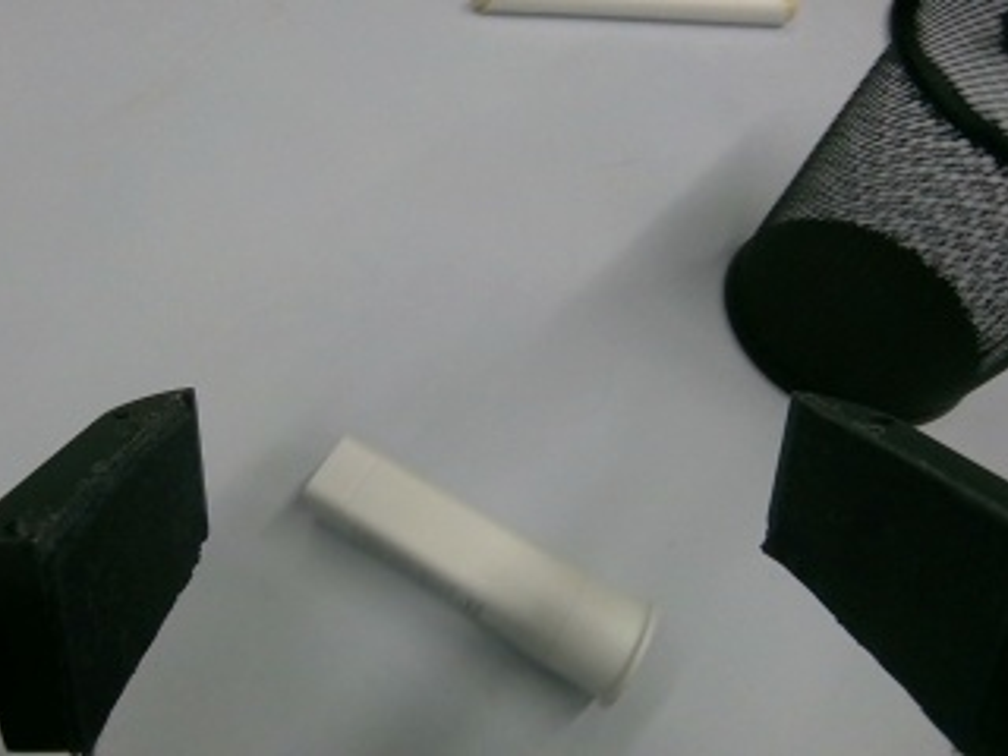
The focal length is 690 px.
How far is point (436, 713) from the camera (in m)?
0.168
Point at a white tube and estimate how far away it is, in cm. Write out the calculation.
Pixel: (483, 571)
Edges: (325, 464), (639, 663)
Apparent size = √((639 − 325)² + (663 − 464)²) = 372 px
Actual size ≈ 8.8 cm
Distance = focal length × actual size / apparent size = 690 × 8.8 / 372 = 16.3 cm
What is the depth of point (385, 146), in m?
0.262
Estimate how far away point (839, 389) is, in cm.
21.0
